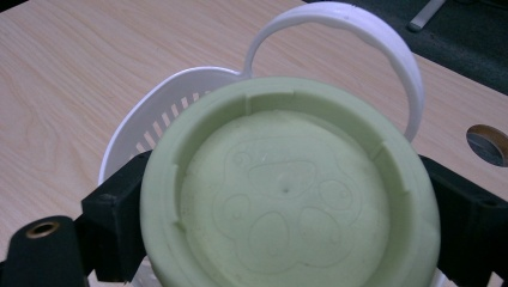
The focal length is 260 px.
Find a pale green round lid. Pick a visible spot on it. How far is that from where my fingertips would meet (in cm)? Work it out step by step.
Where the fingertips would meet: at (274, 158), depth ≈ 11.2 cm
Pale green round lid: at (288, 200), depth ≈ 7.1 cm
Forward = object depth − fingertip depth = 7.1 − 11.2 = -4.1 cm
Right of the fingertips ≈ 0.1 cm
Down from the fingertips ≈ 0.9 cm
Total distance = √(forward² + right² + down²) = √((-4.1)² + 0.1² + 0.9²) = 4.2 cm
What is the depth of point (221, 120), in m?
0.080
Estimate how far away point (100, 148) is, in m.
0.235
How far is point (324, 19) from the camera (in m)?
0.099
